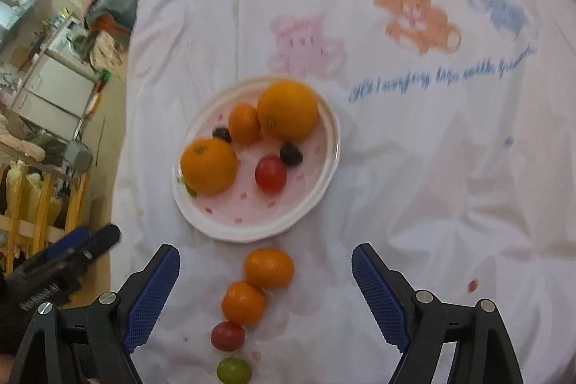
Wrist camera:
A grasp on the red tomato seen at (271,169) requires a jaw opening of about 3.1cm.
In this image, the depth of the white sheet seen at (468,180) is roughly 16.6cm.
